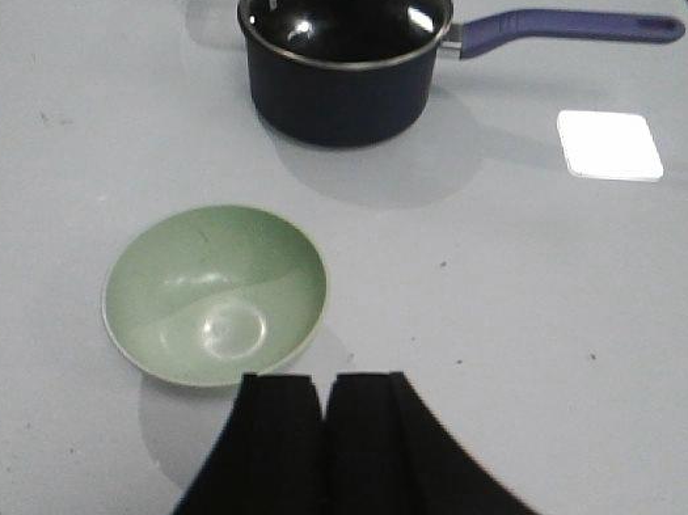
more remote of the spot at (x=439, y=189) and the spot at (x=16, y=419): spot at (x=439, y=189)
sensor-to-spot at (x=527, y=324) distance (centimeters): 45.3
depth at the spot at (x=620, y=140) (centimeters): 57.8
